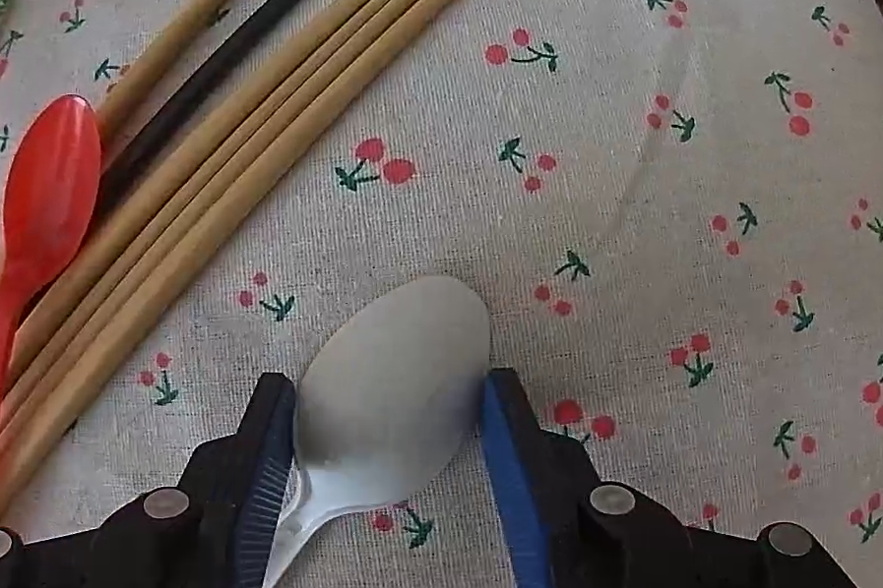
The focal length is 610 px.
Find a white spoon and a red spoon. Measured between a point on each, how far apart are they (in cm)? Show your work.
White spoon: pixel (389, 396), depth ≈ 11.6 cm
Red spoon: pixel (55, 170), depth ≈ 12.8 cm
Difference in the image plane ≈ 9.2 cm
Depth difference = 12.8 - 11.6 = 1.2 cm
Straight-line distance = sqrt(difference in the image plane^2 + depth difference^2) = sqrt(9.2^2 + 1.2^2) = 9.3 cm
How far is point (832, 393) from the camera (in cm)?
11.3
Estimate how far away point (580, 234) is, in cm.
13.0
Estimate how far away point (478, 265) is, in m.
0.131
